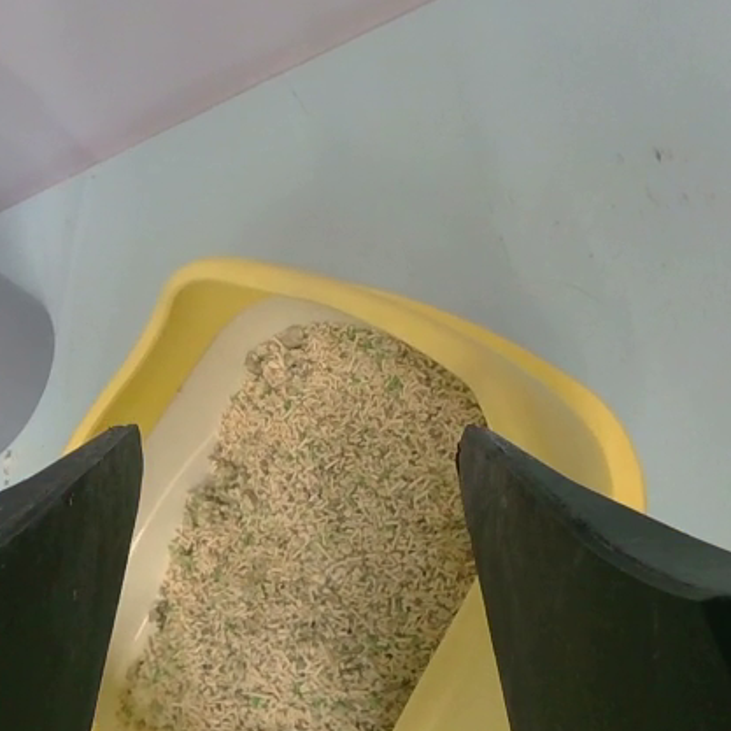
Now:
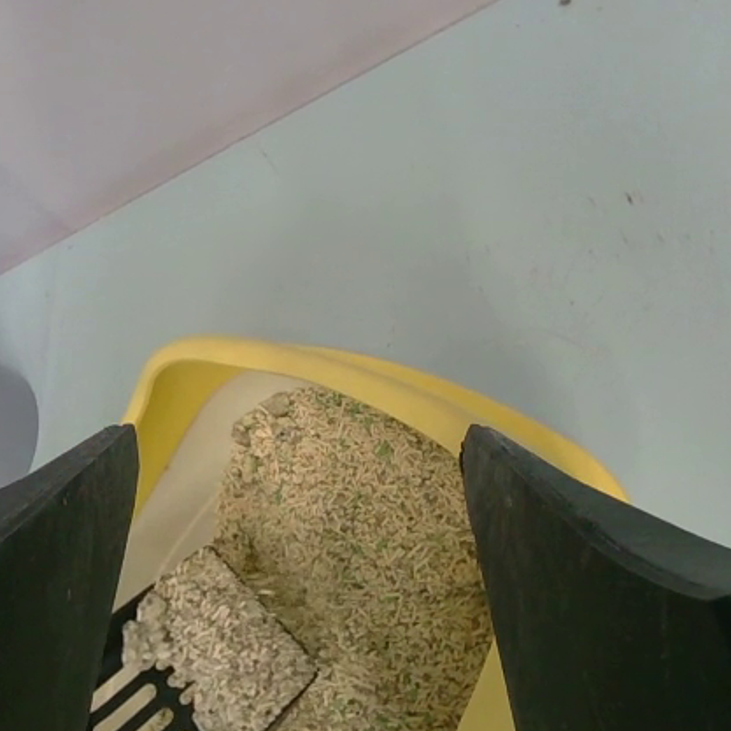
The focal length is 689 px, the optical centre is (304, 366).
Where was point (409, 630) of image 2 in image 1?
[404, 557]
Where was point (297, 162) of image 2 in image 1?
[326, 102]
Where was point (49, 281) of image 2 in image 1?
[72, 209]
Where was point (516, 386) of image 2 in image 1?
[528, 334]
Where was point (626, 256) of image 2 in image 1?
[649, 212]
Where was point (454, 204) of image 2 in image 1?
[482, 152]
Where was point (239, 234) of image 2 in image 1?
[264, 171]
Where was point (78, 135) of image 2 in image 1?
[108, 62]
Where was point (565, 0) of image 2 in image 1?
out of view
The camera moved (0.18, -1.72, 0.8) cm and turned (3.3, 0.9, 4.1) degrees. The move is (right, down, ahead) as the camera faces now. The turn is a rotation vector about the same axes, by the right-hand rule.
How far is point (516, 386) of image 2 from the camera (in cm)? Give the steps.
Match in image 1: (528, 334)
Lens distortion: small
Without the rotation = (528, 334) rotated by (-3.3, -0.9, -4.1) degrees = (514, 358)
Parallax in y = 358 - 386 = -28 px
Pixels from centre = 358 - 366 = -8 px
Depth = (focal length * move down - pixels from centre * move ahead) / parallax = (689 * (-1.72) - (-8) * 0.8) / (-28) = (-1185.08 - (-6.4)) / (-28) = -1178.68 / (-28) = 42.1 cm
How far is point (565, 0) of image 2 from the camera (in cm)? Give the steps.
Match in image 1: out of view, so can't triangulate
Depth by eye ≈ 52.9 cm
